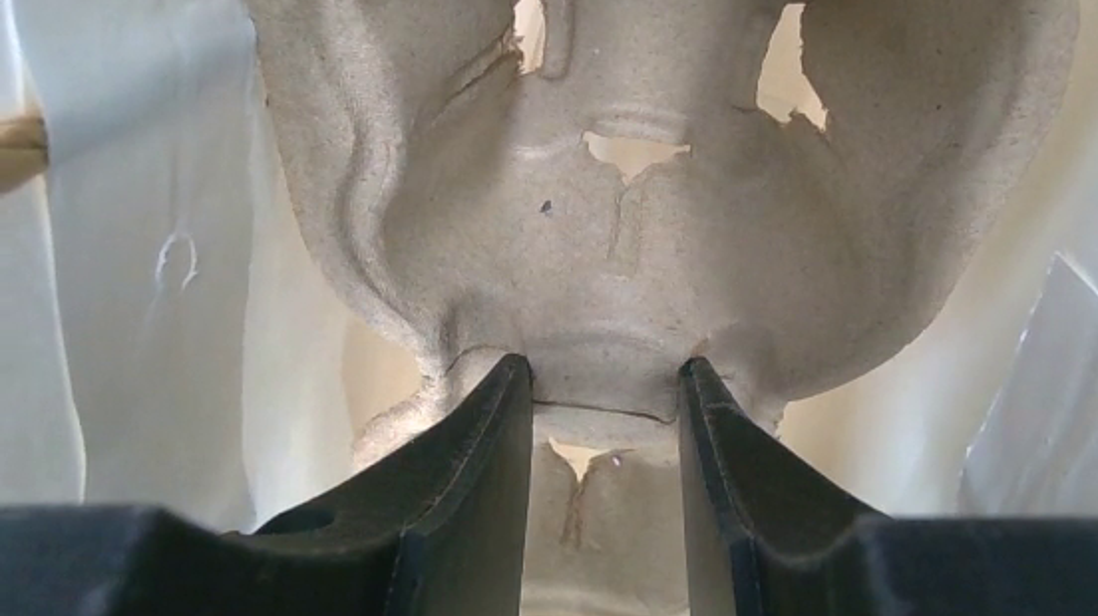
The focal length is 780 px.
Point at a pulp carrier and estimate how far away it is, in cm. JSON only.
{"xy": [657, 88], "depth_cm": 14.3}
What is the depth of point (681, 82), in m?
0.142
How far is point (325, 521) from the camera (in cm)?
7.3
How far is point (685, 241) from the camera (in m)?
0.147
